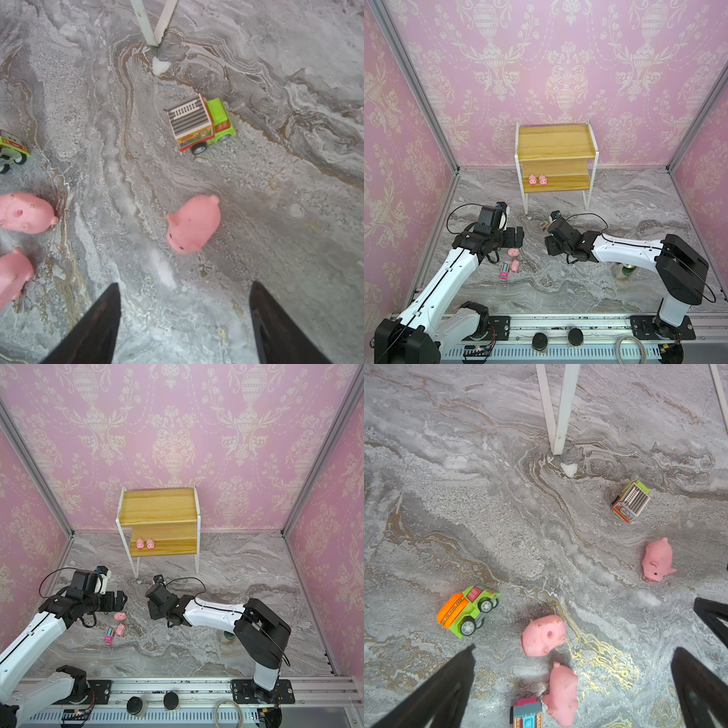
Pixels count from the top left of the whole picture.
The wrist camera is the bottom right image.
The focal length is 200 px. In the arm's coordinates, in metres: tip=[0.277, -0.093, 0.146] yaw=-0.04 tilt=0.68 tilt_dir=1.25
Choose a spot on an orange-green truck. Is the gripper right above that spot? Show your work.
Orange-green truck: at (466, 611)
Where the gripper would land: (548, 617)
Offset right in the picture ≈ -0.075 m
Offset up in the picture ≈ 0.008 m
Picture right, in the arm's axes = (cos(yaw), sin(yaw)) = (cos(-0.04), sin(-0.04)) = (0.999, -0.040)
Picture up, in the arm's axes = (-sin(yaw), cos(yaw)) = (0.040, 0.999)
Move = offset right * picture right + offset up * picture up = -0.075 * (0.999, -0.040) + 0.008 * (0.040, 0.999) = (-0.075, 0.011) m
Goal = tip + move = (0.277, -0.093) + (-0.075, 0.011) = (0.202, -0.082) m
Length of the move = sqrt((-0.075)^2 + 0.011^2) = 0.076 m
Lined up (within 0.02 m)? 0.076 >= 0.02, so no
